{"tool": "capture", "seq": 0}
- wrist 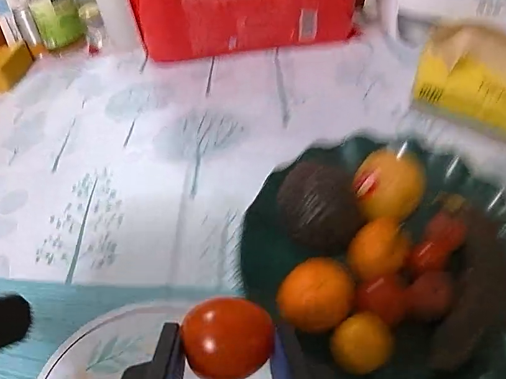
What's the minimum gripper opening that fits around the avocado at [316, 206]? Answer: 6.0 cm
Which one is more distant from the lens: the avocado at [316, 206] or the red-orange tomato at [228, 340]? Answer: the avocado
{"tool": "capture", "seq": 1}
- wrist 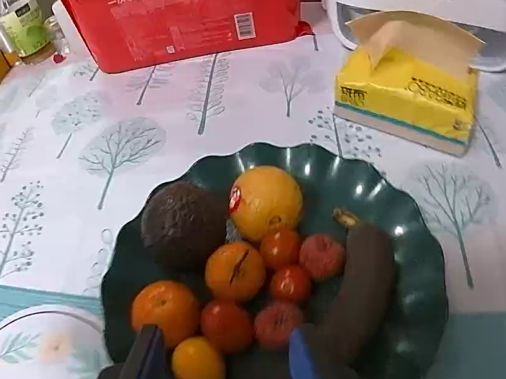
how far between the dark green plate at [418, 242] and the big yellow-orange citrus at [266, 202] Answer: 10.8 cm
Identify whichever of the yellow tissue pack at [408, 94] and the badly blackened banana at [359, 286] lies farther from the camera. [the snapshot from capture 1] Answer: the yellow tissue pack
